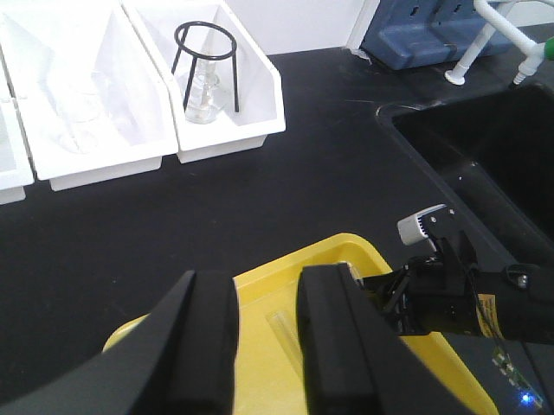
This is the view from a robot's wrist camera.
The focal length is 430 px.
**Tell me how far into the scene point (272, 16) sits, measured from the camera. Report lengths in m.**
About 0.749 m from the camera.

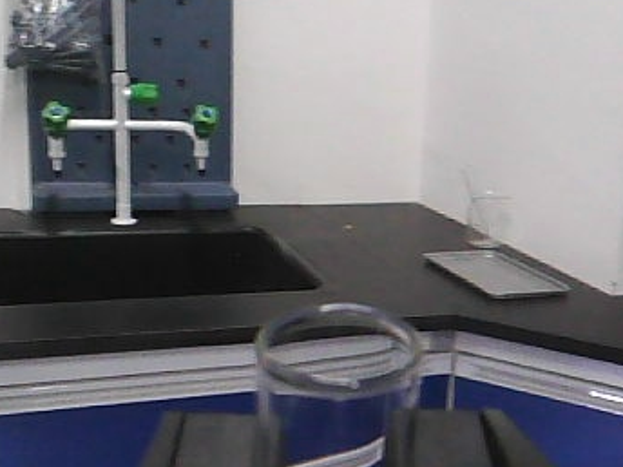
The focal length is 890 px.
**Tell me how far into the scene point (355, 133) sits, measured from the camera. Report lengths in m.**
About 1.979 m from the camera.

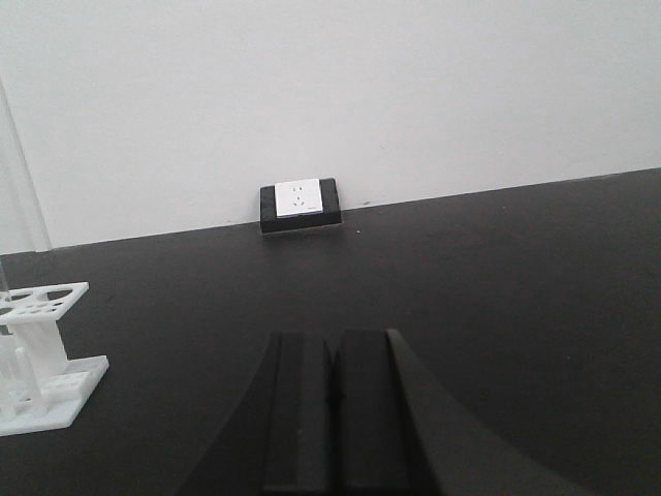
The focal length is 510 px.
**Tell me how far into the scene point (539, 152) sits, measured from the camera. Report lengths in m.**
About 1.001 m from the camera.

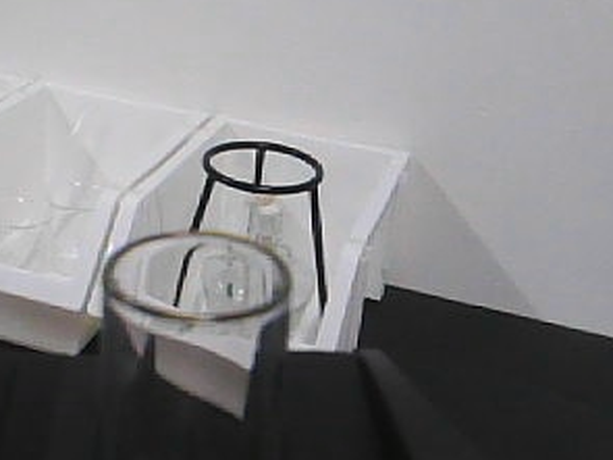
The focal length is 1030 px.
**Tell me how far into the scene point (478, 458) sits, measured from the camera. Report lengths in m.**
About 0.098 m from the camera.

